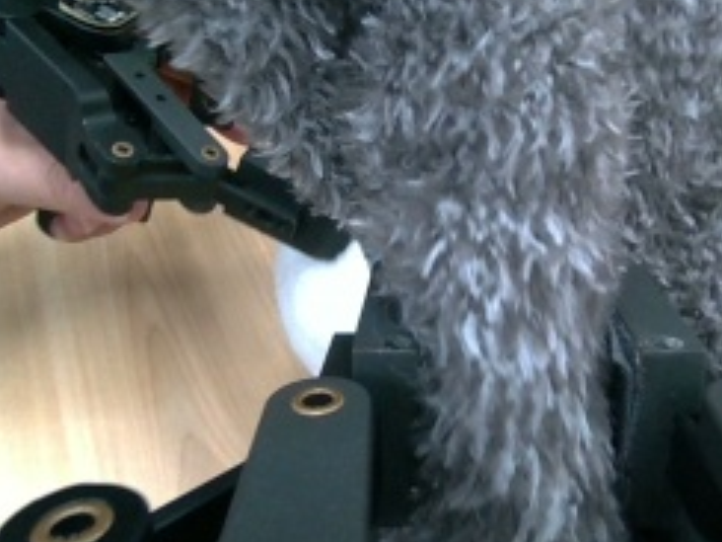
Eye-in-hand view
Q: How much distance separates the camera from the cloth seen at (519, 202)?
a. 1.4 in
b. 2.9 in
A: b. 2.9 in
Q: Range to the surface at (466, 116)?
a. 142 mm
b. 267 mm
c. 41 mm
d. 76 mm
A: d. 76 mm
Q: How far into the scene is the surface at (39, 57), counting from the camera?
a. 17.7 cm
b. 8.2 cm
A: a. 17.7 cm
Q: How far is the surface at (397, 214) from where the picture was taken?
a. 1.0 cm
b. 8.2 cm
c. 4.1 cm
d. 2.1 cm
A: b. 8.2 cm
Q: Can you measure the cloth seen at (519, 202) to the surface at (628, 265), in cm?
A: 2.7 cm.
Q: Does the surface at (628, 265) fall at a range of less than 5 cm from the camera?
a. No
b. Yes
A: a. No
